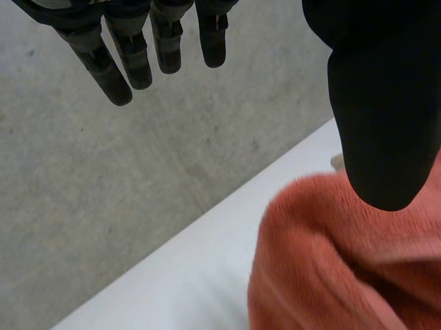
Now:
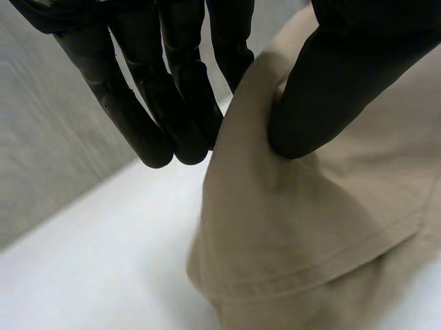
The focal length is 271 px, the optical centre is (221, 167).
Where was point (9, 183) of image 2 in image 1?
[133, 212]
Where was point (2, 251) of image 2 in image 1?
[124, 274]
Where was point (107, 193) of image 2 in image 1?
[212, 222]
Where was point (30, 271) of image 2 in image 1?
[157, 291]
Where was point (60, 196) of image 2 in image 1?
[170, 225]
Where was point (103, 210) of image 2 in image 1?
[213, 236]
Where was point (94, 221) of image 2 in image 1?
[207, 246]
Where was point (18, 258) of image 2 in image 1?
[142, 279]
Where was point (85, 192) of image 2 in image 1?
[189, 222]
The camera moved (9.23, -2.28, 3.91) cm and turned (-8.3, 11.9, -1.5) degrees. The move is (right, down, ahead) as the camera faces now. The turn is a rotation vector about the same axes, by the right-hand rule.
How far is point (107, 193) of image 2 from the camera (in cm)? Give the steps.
Match in image 1: (212, 222)
Lens distortion: small
Corrected for the turn = (212, 222) rotated by (8.3, -11.9, 1.5) degrees = (154, 182)
Shift in x = 154 - 107 = 47 px
Pixels from centre = 154 - 221 = -67 px
Depth = (focal length × move right - pixels from centre × move ahead) / shift = (271 × 9.23 - (-67) × 3.91) / 47 = (2501.33 - (-261.97)) / 47 = 2763.3 / 47 = 58.8 cm
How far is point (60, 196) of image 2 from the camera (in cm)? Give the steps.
Match in image 1: (170, 225)
Lens distortion: small
Corrected for the turn = (170, 225) rotated by (8.3, -11.9, 1.5) degrees = (109, 185)
Shift in x = 109 - 60 = 49 px
Pixels from centre = 109 - 221 = -112 px
Depth = (focal length × move right - pixels from centre × move ahead) / shift = (271 × 9.23 - (-112) × 3.91) / 49 = (2501.33 - (-437.92)) / 49 = 2939.25 / 49 = 60.0 cm
